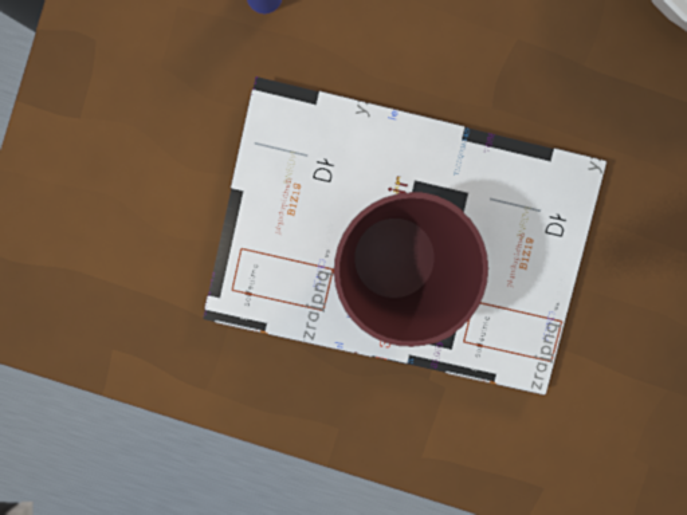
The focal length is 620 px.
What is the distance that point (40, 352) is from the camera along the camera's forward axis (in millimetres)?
419

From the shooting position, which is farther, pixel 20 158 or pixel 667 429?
pixel 667 429

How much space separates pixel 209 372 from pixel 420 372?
0.145 m

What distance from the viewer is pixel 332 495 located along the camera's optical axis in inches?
47.31

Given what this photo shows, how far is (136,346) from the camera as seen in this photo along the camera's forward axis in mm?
421

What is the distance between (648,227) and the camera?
0.427 metres

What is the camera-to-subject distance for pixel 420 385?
1.414ft

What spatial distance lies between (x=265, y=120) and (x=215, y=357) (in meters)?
0.163

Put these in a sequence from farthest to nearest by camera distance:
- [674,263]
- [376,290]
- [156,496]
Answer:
[156,496] > [674,263] > [376,290]

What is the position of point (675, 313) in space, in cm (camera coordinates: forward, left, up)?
(43.3, -23.2, -3.9)

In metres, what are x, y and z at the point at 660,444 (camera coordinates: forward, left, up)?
(0.441, -0.225, -0.133)

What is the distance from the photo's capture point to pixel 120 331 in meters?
0.420

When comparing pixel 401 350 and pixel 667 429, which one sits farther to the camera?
pixel 667 429

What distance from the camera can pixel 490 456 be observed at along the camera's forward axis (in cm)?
43.7

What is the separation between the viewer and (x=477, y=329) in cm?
41.0

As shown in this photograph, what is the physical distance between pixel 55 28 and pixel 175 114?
0.305 feet

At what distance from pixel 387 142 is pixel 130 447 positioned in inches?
39.10
